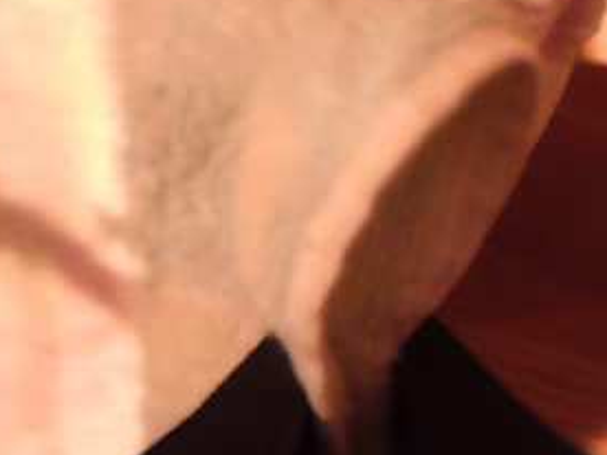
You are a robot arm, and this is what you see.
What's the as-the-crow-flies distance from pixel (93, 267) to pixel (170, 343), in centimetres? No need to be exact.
2 cm

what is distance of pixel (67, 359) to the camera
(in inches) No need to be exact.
9 in

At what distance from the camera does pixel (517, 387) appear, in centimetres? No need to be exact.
20 cm

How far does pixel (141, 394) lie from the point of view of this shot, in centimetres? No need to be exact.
22 cm

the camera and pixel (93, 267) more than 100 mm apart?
Yep

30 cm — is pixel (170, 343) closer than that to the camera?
Yep

